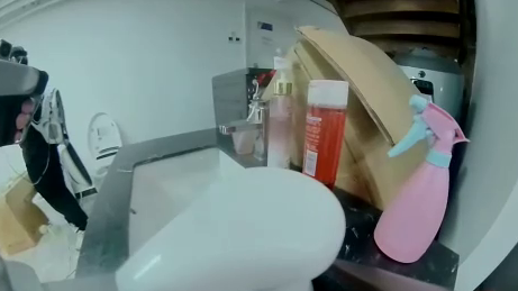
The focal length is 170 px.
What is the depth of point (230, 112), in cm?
101.2
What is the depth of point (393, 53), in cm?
158.9
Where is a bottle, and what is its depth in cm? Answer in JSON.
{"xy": [327, 97], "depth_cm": 21.4}
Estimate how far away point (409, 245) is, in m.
0.173
